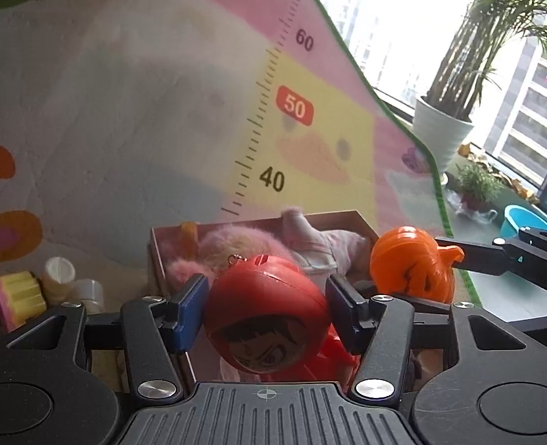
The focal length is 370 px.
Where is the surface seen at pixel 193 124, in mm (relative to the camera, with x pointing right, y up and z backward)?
(-77, 94, -342)

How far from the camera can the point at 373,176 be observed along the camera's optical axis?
0.473 meters

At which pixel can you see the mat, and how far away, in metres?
(106, 103), 0.290 metres

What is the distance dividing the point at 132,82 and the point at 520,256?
33.7cm

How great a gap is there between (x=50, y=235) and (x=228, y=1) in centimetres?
31.5

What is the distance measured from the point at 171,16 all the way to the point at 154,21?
0.021 metres

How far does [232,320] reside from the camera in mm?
123

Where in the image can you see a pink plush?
(237,249)

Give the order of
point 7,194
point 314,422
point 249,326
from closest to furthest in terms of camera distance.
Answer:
point 314,422
point 249,326
point 7,194

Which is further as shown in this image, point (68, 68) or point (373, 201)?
point (373, 201)

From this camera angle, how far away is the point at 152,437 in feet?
0.160

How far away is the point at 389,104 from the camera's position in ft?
7.226

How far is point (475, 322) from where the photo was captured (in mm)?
86

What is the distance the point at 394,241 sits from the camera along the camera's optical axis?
195mm

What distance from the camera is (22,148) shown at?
0.824 feet

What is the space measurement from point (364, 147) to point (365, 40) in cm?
219.5

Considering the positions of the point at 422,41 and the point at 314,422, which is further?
the point at 422,41

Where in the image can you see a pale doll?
(328, 249)

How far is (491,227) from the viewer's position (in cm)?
163.8

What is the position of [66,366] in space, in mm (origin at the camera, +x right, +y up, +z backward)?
(-41, -30, -62)
